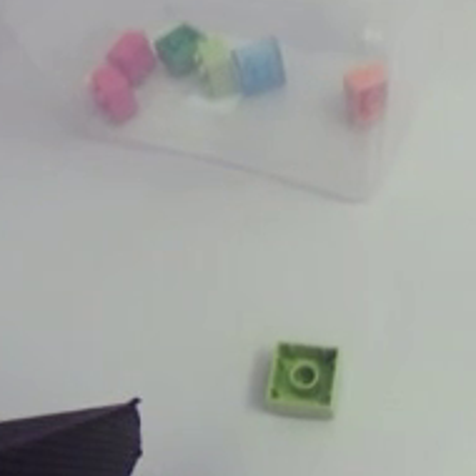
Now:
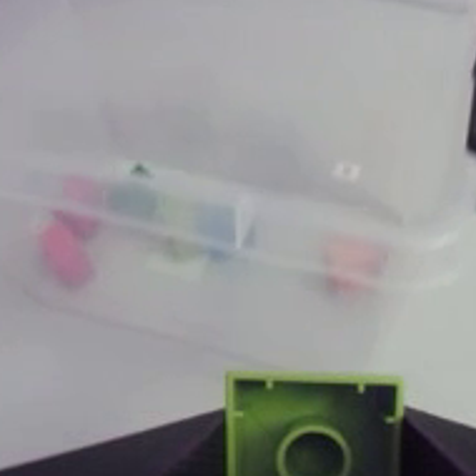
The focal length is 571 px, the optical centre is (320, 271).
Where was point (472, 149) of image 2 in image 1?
out of view
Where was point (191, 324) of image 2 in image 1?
[220, 134]
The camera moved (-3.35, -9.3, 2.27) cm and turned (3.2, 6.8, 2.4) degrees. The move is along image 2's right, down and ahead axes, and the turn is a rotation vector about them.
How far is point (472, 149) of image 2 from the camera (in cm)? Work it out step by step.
Match in image 1: out of view, so can't triangulate
Depth by eye ~ 17.8 cm
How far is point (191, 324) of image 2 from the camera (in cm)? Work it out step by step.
Match in image 1: (220, 134)
Lens distortion: too large to triangulate
Depth by eye ~ 31.6 cm
